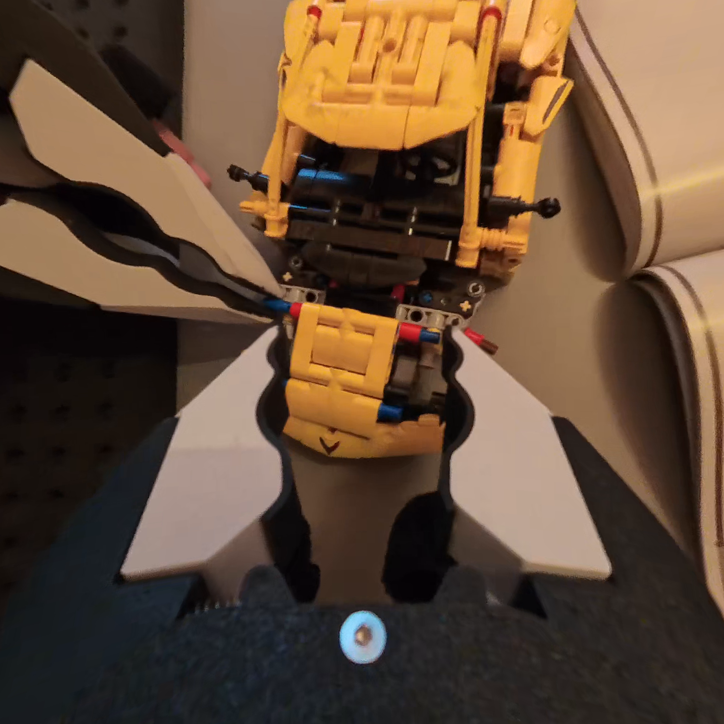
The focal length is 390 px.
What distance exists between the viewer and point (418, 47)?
5.25 inches

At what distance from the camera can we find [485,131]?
0.156 meters

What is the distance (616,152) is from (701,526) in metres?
0.151

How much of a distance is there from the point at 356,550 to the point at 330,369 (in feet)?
0.296

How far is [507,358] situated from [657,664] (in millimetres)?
138

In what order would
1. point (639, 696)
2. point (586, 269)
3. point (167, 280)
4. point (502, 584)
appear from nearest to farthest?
1. point (639, 696)
2. point (502, 584)
3. point (167, 280)
4. point (586, 269)

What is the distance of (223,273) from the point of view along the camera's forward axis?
15.3 cm

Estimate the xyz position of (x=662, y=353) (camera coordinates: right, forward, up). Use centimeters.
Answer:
(12.8, 16.3, 0.4)

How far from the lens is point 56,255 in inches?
5.44

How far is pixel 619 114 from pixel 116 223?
0.704ft

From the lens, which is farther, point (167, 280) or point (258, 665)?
point (167, 280)

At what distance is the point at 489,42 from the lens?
12.9 centimetres

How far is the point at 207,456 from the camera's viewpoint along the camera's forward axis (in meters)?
0.081

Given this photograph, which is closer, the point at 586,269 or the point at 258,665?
the point at 258,665

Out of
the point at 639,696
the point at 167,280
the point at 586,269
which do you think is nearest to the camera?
the point at 639,696

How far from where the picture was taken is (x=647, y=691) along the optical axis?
0.152 feet

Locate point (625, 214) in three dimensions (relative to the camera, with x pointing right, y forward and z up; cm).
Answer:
(10.9, 16.0, 6.1)

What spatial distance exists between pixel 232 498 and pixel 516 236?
5.08 inches

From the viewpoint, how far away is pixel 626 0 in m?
0.178

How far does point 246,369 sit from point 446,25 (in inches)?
5.19

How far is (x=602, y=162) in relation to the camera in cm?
17.0

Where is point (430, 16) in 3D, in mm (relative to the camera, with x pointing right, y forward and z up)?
(24, 136, 119)
